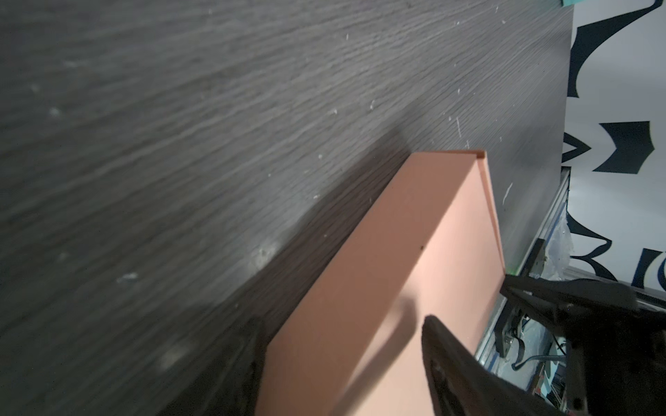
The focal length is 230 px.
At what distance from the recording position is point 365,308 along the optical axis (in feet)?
0.30

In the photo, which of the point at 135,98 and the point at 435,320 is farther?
the point at 435,320

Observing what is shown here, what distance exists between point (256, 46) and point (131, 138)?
0.05 m

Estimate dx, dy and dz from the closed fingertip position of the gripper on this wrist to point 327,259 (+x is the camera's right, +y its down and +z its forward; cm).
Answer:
(-0.6, -2.2, 2.4)

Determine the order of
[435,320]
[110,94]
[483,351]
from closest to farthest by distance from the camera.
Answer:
[110,94] → [435,320] → [483,351]

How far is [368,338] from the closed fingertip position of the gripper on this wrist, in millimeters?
15

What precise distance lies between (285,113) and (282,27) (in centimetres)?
2.9

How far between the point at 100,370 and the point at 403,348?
0.10 m

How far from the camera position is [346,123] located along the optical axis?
0.11 metres

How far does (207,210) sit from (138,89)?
0.04m

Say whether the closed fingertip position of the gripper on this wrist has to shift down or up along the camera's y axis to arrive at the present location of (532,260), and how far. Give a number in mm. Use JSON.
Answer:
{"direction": "down", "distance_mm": 44}

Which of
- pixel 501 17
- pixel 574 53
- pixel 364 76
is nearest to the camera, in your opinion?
pixel 364 76

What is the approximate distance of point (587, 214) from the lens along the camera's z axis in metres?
0.54

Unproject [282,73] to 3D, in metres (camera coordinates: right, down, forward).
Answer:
(-0.023, -0.045, 0.091)

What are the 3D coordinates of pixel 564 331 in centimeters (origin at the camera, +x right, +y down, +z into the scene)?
(18.3, 10.2, 19.1)

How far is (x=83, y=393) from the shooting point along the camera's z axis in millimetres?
68

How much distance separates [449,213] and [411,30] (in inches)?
3.92

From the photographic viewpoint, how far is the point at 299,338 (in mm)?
97

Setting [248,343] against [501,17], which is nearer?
[248,343]

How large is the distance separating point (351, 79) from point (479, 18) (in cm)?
14.3

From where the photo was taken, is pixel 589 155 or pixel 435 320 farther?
pixel 589 155

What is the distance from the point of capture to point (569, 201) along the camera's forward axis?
546 millimetres

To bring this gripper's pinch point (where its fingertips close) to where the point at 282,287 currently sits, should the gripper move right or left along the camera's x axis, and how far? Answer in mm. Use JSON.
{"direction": "left", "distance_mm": 25}

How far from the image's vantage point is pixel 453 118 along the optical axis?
0.18 m

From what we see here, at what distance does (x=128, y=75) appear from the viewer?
6.4 centimetres

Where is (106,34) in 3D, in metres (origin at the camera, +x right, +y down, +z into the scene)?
(-0.061, -0.040, 0.060)

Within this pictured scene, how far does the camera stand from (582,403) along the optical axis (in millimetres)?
160
